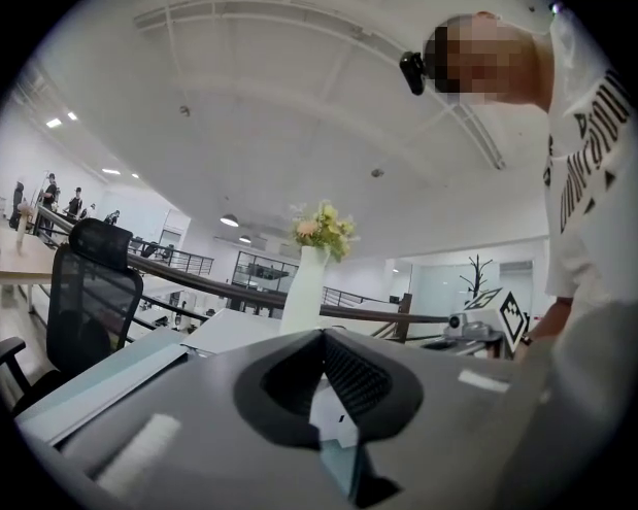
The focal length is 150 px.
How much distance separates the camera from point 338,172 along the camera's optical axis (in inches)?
99.81

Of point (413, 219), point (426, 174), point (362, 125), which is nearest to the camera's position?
point (362, 125)

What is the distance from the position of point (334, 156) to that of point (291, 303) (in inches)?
99.76

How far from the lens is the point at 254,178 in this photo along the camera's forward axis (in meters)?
2.89

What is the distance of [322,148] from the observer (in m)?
2.14

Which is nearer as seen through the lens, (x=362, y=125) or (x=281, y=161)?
(x=362, y=125)

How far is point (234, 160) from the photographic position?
7.944 feet

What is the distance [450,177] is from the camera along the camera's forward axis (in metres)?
1.98

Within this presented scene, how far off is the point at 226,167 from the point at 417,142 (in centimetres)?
331.7

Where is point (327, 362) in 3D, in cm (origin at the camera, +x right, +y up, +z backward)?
(0.6, -7.5, -9.7)

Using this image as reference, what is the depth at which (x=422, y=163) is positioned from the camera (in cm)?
194.2

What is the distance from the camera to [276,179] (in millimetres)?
2889

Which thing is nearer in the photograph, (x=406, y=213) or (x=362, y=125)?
(x=362, y=125)

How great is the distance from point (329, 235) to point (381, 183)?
274.0cm

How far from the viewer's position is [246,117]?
1.68 m

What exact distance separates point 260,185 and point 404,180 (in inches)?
111.62

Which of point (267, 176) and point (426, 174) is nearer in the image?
point (426, 174)

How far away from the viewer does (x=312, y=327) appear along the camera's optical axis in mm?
362

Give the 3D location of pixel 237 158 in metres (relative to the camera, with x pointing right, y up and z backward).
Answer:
(-1.470, 1.773, -2.377)

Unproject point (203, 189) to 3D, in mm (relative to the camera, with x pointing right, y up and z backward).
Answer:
(-2771, 1606, -3079)

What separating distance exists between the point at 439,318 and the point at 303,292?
1.37 metres

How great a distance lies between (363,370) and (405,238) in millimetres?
3341

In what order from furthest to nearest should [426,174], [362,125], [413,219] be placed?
[413,219]
[426,174]
[362,125]
